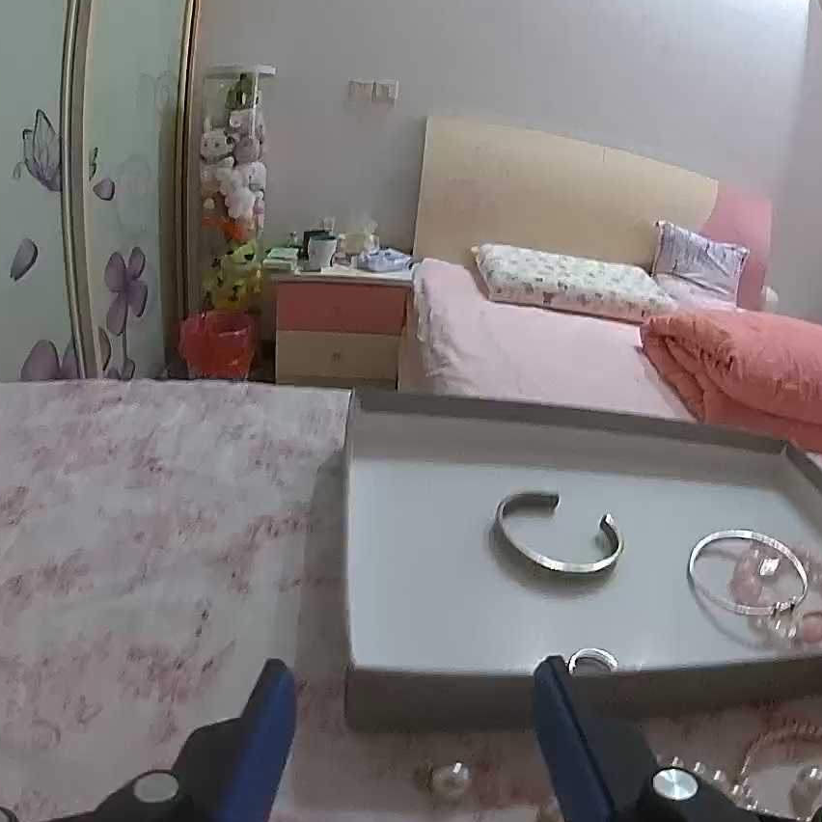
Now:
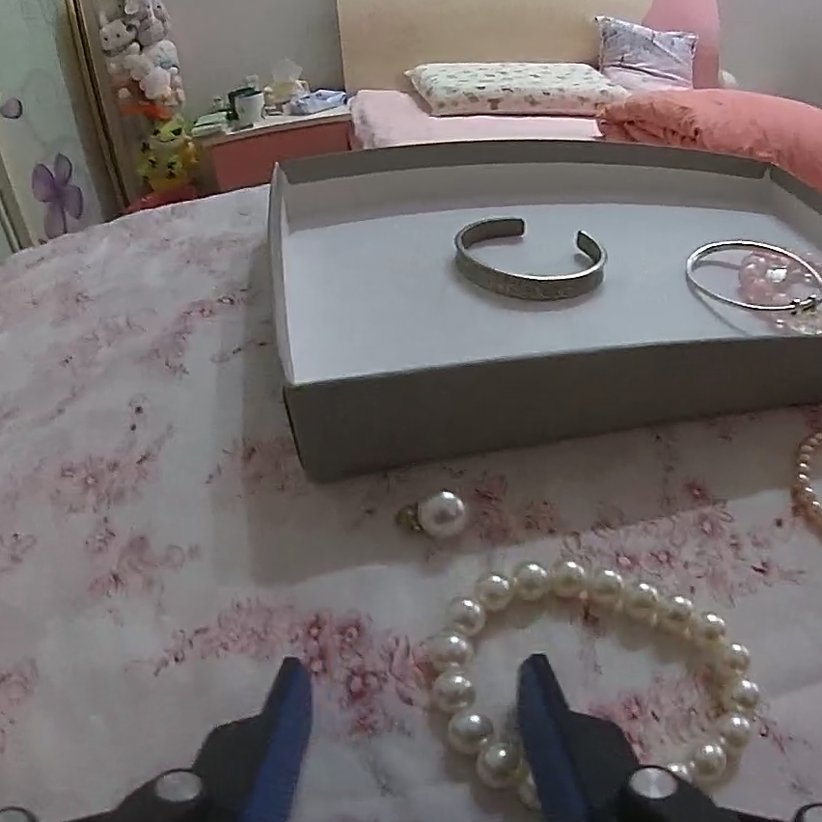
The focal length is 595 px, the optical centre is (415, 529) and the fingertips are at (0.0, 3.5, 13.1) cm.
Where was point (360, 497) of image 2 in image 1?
[386, 750]
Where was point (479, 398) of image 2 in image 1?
[496, 699]
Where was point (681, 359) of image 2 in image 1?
[661, 683]
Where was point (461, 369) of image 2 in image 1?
[487, 677]
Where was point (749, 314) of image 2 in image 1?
[735, 615]
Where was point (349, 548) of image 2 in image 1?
[373, 792]
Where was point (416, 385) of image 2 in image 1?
[449, 683]
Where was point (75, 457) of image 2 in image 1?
[144, 642]
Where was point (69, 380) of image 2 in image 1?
[141, 558]
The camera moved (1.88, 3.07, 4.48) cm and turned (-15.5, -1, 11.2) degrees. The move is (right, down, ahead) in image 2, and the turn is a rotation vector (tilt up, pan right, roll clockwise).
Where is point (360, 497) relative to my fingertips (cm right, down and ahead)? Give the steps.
In image 1: (386, 750)
Lens distortion: too large to triangulate
Estimated depth ≈ 16.4 cm
Right of the camera = (x − centre x) × depth ÷ focal length = (360 − 415) × 16.4 ÷ 595 = -1.5 cm
Down from the camera = (y − centre y) × depth ÷ focal length = (497 − 529) × 16.4 ÷ 595 = -0.9 cm
Offset = (right, down, depth) − fingertips = (-1.5, -0.9, 16.4) − (0.0, 3.5, 13.1) = (-1.5, -4.4, 3.3) cm
Between the fingers? no
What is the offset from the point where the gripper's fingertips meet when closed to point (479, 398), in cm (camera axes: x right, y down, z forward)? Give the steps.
In image 1: (496, 699)
Lens distortion: small
With the camera's turn undone = (496, 699) rotated by (15.5, 1, -11.2) degrees = (519, 516)
Shift in y = 516 − 398 = 118 px
Pixels from centre = 516 − 529 = -13 px
Depth = (focal length × move down − pixels from centre × move ahead) ÷ shift = (595 × 3.07 − (-13) × 4.48) ÷ 118 = (1826.65 − (-58.24)) ÷ 118 = 1884.89 ÷ 118 = 16.0 cm
Right of the camera = (x − centre x) × depth ÷ focal length = (479 − 415) × 16.0 ÷ 595 = 1.7 cm
Down from the camera = (y − centre y) × depth ÷ focal length = (398 − 529) × 16.0 ÷ 595 = -3.5 cm
Offset = (right, down, depth) − fingertips = (1.7, -3.5, 16.0) − (0.0, 3.5, 13.1) = (1.7, -7.0, 2.9) cm
Between the fingers? no
